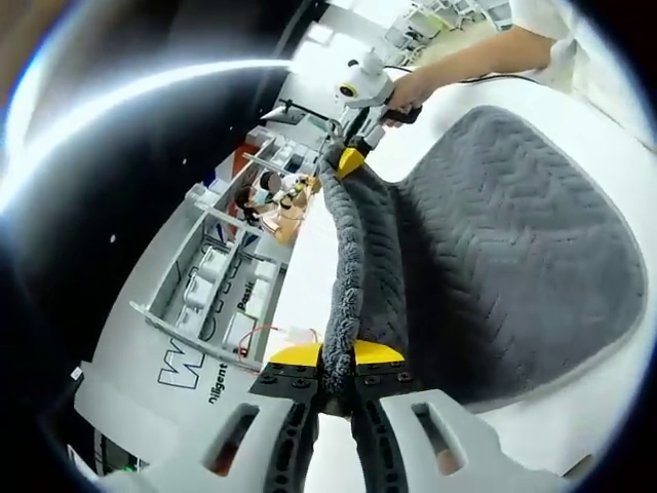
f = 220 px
real distance the towel at <493, 258> to the surface at <227, 380> (meters)	2.65
farther target (the surface at <164, 363>, the towel at <493, 258>)	surface at <164, 363>
farthest of the surface at <371, 188> and the surface at <236, 221>	surface at <236, 221>
camera depth of the surface at <187, 155> (meters)	2.53
the surface at <227, 380> camera depth (meters)	1.89
relative depth the surface at <299, 299> wrt the surface at <415, 138> (meters)	0.32
